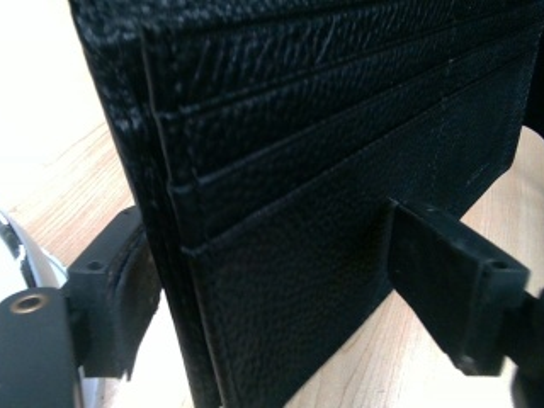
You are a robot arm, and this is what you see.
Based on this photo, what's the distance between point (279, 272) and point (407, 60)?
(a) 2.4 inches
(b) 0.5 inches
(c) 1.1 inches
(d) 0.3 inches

a

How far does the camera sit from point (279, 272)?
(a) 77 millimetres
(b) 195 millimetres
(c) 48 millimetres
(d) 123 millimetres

a

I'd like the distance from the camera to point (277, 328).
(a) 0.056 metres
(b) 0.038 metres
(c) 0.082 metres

c

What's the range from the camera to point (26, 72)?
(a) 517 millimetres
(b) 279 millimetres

b

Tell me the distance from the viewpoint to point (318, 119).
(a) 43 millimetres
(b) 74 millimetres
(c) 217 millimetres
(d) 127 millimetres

b

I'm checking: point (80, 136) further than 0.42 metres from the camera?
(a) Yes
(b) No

b

